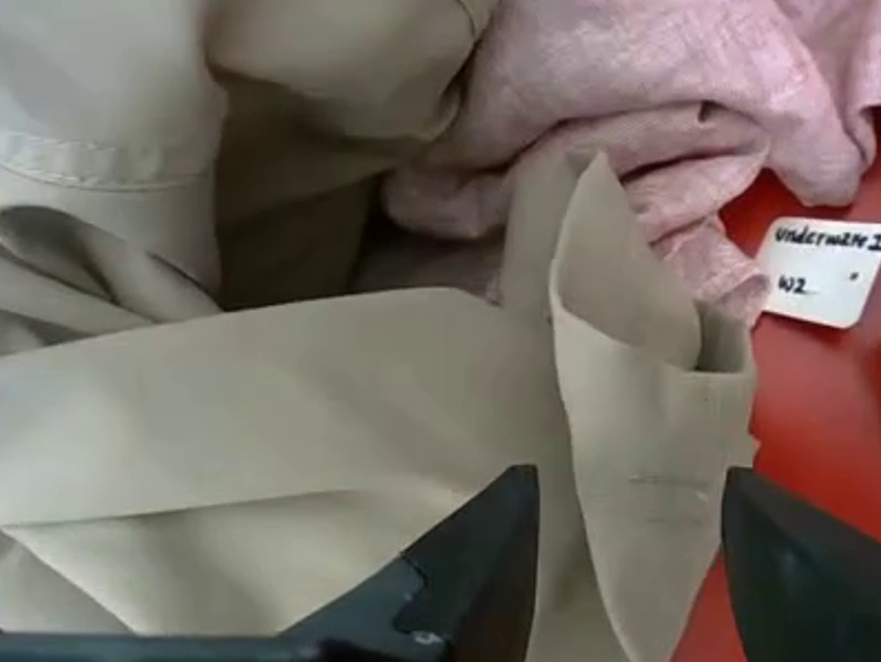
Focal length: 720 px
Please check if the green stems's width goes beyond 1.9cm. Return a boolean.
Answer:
I can't tell, because I don't see any green stems.
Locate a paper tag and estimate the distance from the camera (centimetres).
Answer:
x=831, y=273, 23cm
